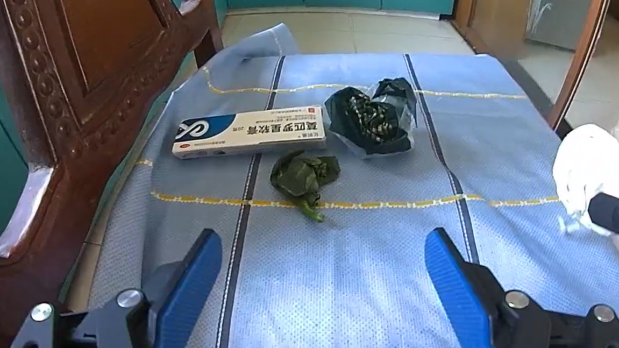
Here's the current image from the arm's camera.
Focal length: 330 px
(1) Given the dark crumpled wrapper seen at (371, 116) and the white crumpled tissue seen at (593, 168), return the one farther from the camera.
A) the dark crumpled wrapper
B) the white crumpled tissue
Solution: A) the dark crumpled wrapper
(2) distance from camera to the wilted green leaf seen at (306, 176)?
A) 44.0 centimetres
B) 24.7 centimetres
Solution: B) 24.7 centimetres
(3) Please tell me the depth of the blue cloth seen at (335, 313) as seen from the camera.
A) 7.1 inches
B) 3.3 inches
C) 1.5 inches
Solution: A) 7.1 inches
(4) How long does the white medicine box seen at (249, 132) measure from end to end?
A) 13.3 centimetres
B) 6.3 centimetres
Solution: A) 13.3 centimetres
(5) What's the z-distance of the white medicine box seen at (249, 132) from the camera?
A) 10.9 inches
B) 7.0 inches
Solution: A) 10.9 inches
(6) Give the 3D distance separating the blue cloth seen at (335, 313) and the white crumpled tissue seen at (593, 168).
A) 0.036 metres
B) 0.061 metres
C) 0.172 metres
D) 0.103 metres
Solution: C) 0.172 metres
